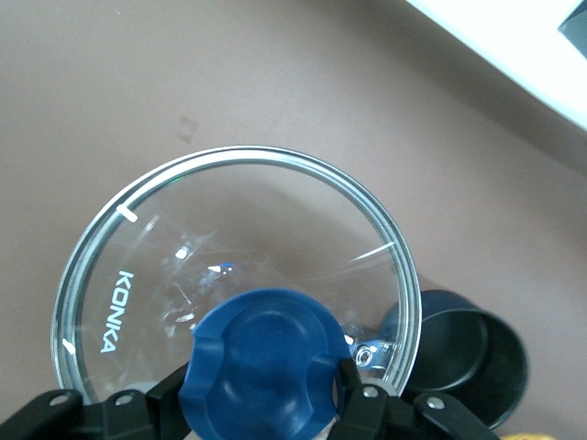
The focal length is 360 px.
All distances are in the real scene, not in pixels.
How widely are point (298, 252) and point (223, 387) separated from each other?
0.849 ft

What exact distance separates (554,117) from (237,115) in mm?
408

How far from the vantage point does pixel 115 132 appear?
45.3cm

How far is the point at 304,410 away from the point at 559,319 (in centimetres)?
52.6

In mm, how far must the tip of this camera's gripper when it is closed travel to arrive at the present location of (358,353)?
43

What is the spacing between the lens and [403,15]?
0.43 m

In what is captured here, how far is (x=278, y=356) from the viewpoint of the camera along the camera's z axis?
5.04 inches

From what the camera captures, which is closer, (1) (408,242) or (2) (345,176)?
(2) (345,176)

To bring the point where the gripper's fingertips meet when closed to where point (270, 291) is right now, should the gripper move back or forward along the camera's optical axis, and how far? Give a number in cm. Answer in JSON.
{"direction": "back", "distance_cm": 3.4}

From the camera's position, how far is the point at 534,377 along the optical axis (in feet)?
1.66

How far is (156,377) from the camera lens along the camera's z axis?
27.4 cm

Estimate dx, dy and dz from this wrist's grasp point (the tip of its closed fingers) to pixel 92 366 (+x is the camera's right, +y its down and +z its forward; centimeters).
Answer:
(-8.9, 0.7, 0.6)

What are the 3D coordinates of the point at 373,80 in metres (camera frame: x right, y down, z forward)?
(0.098, -0.181, 0.446)

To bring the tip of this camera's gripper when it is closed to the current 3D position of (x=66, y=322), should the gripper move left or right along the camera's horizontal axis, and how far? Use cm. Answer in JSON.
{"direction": "left", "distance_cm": 9.4}

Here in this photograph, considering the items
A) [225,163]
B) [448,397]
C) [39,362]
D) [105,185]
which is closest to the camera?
[448,397]

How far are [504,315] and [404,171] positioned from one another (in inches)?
9.81

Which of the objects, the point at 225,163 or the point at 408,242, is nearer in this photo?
the point at 225,163

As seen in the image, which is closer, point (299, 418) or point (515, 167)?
point (299, 418)

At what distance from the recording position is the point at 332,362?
12.9 centimetres

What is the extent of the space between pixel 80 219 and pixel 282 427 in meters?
0.46

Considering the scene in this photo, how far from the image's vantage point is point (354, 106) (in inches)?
17.74

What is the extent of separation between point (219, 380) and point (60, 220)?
0.46 meters

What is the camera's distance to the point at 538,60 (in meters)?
0.44

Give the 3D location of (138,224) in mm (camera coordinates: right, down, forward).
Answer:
(-140, 0, 316)

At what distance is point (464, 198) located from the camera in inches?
18.44

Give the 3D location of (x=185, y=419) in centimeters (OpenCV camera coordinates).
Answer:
(-2.9, 5.2, 9.3)

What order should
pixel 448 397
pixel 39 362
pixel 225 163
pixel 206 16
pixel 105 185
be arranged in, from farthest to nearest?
pixel 39 362
pixel 105 185
pixel 206 16
pixel 225 163
pixel 448 397
